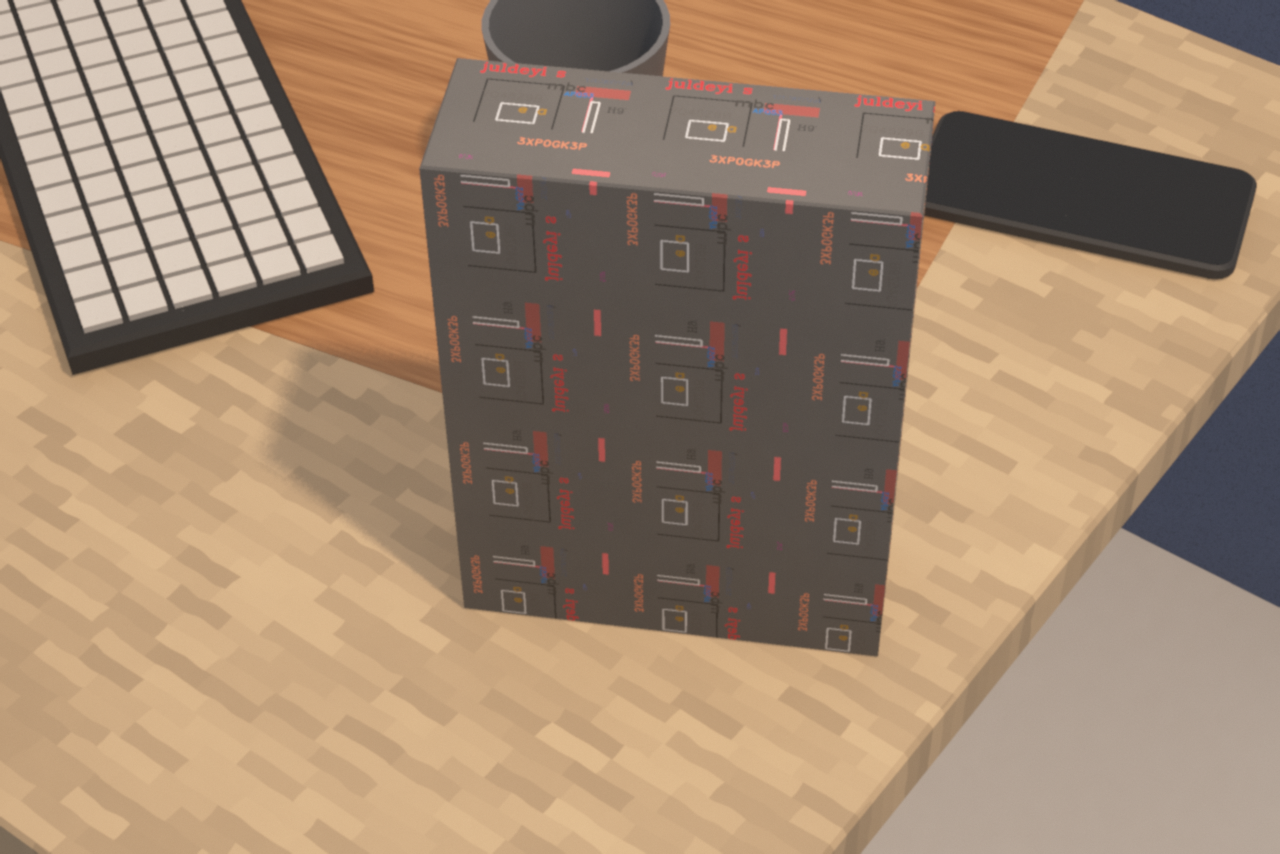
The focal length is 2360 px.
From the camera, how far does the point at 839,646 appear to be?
868 mm

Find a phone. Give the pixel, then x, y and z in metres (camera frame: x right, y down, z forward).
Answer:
[1089, 194], at (0.196, -0.102, 1.033)

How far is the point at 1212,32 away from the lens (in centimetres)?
155.2

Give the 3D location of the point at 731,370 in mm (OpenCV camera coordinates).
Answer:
(30, -18, 773)

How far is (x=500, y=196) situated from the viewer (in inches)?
28.89

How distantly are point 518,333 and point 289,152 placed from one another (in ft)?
1.006

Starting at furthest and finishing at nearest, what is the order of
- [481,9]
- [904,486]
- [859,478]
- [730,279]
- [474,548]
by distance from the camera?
[481,9], [904,486], [474,548], [859,478], [730,279]

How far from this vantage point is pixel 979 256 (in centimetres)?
101.9

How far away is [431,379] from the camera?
97.0 centimetres

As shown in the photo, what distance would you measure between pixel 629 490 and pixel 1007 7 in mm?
428

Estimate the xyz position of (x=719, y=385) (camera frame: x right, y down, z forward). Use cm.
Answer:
(2.6, -1.4, 77.9)

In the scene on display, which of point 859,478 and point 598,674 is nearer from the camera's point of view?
point 859,478

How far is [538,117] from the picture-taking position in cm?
74.6

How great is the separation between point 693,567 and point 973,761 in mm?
949

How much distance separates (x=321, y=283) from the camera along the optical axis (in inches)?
39.02

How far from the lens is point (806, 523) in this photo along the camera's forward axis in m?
0.822

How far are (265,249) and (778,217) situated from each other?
0.345 meters

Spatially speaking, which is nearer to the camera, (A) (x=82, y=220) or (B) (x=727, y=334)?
(B) (x=727, y=334)
